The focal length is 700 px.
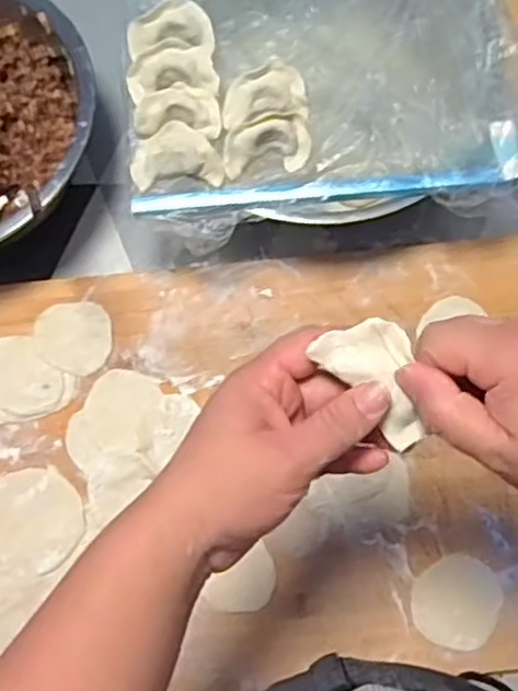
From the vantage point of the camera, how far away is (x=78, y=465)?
0.577 metres

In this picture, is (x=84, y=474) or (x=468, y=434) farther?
(x=84, y=474)

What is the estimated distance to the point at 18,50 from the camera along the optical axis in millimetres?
641

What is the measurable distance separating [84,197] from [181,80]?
0.526ft

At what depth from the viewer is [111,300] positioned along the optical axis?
608mm

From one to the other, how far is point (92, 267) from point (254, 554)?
28.5cm

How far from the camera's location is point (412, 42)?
0.567 m

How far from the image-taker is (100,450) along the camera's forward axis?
22.87 inches

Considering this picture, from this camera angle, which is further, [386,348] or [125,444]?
[125,444]

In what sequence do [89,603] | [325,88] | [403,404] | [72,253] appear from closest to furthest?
[89,603] < [403,404] < [325,88] < [72,253]

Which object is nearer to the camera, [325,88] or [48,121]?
[325,88]

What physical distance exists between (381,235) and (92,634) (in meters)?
0.453

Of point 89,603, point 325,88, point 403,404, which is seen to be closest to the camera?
point 89,603

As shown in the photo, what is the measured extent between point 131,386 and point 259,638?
22.4cm

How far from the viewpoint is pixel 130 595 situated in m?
0.290

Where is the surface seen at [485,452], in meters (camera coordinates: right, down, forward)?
(0.095, 0.045, 0.294)

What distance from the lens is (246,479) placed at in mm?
297

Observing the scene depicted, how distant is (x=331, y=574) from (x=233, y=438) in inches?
11.58

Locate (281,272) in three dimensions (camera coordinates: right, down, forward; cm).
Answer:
(2.1, -6.4, 61.4)

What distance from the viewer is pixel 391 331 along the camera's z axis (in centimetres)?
32.3

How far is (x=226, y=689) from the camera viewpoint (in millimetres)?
541

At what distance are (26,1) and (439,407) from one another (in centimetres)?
51.5

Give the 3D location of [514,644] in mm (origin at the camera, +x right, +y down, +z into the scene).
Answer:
(201, 235, 551)
